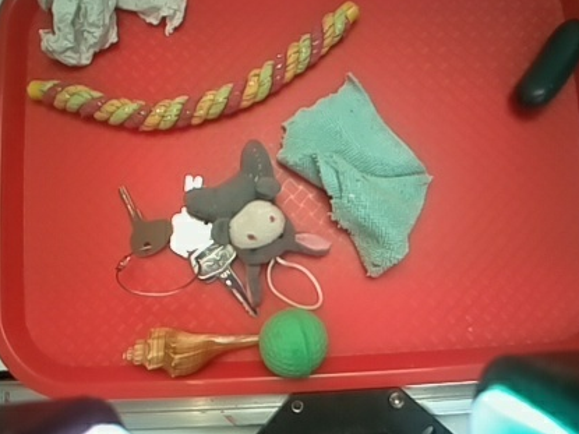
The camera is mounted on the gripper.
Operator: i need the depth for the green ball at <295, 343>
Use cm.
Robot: 26.8 centimeters
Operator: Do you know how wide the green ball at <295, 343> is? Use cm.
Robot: 4.0 centimeters
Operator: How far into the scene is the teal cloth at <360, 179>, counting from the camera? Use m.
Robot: 0.291 meters
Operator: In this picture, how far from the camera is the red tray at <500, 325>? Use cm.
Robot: 29.4 centimeters
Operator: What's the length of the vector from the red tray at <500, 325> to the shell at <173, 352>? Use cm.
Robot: 20.6 centimeters
